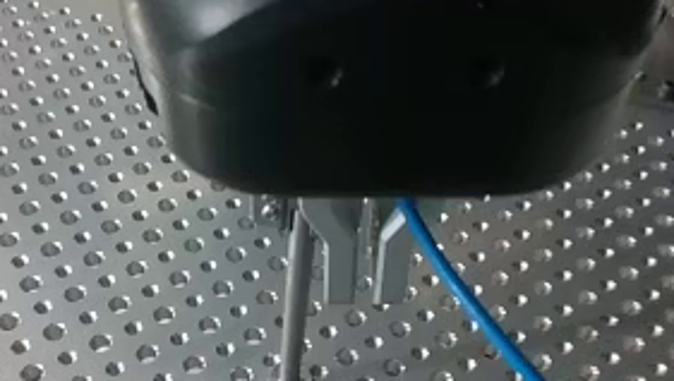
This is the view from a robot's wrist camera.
Work out how far the spot at pixel [272, 271] is from the camera's viewpoint. In cm, please.
It's about 32.8cm away.
delta depth the spot at pixel [80, 255] vs the upright post at [293, 324]? In cm, please.
The spot at pixel [80, 255] sits 7.4cm further back.
Need depth of the spot at pixel [123, 70] from the camera. In cm, please.
Looks like 41.3cm.
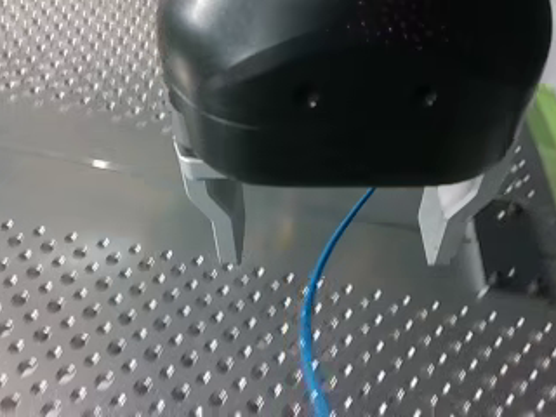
Work out how far the spot at pixel [32, 301] is from the camera's viewpoint. In cm, please.
It's about 30.4cm away.
delta depth the spot at pixel [73, 103] vs the spot at pixel [466, 303]? In cm, please.
The spot at pixel [73, 103] sits 7.5cm further back.
Need depth of the spot at pixel [461, 249] from the camera. In cm, please.
Looks like 39.1cm.
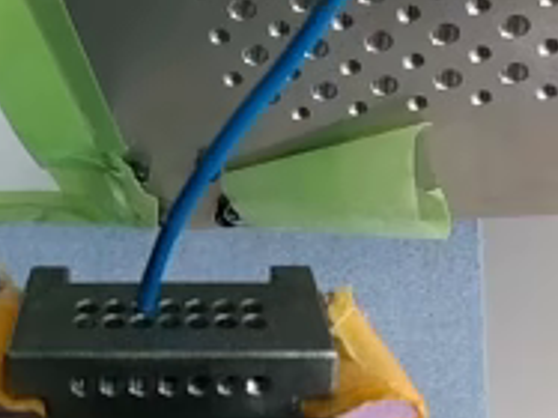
Work out how far the spot at pixel [401, 4] is from the camera's viewpoint. In cm, please.
It's about 28.9cm away.
delta depth the spot at pixel [317, 252] vs the spot at pixel [132, 365]? In cm, please.
The spot at pixel [317, 252] sits 32.7cm further back.
Need depth of the spot at pixel [461, 34] from the camera. In cm, please.
Looks like 29.7cm.
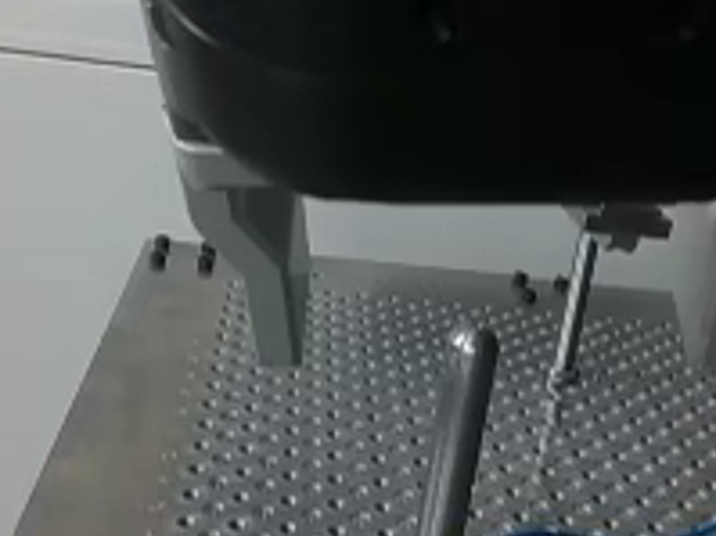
Work out how far the spot at pixel [609, 451] is from the camera's viewpoint. In cm, please.
It's about 53.1cm away.
delta depth the spot at pixel [106, 77] vs the upright post at [451, 501]? In cm, please.
The spot at pixel [106, 77] sits 86.7cm further back.
Need depth of the spot at pixel [523, 354] from the camera. In cm, please.
Looks like 63.0cm.
